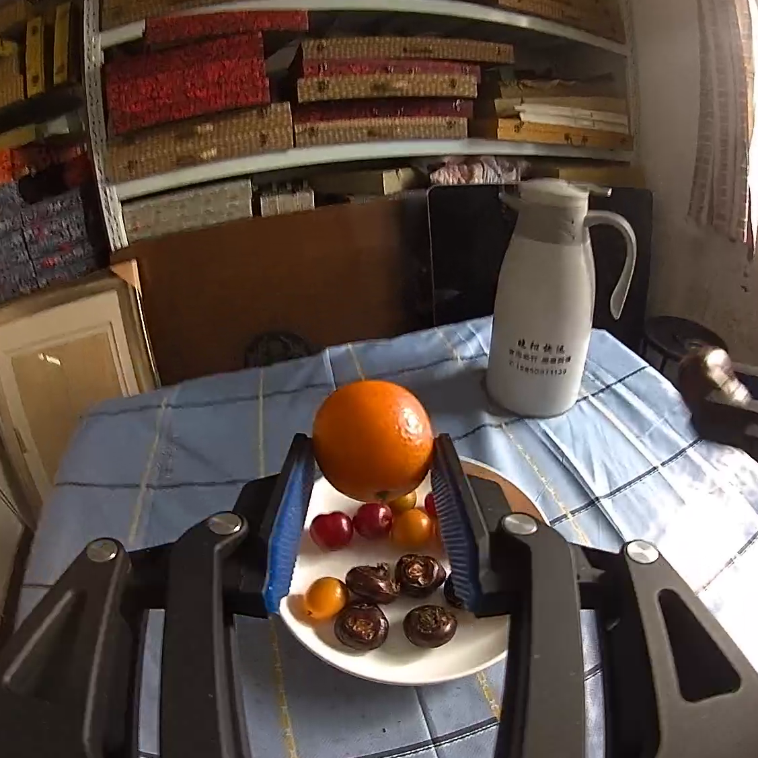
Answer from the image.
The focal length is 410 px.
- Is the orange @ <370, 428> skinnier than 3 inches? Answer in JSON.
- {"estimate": true}
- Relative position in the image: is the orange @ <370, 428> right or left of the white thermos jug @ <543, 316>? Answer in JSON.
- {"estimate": "left"}
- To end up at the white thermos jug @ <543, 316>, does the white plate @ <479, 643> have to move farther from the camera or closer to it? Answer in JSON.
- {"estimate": "farther"}
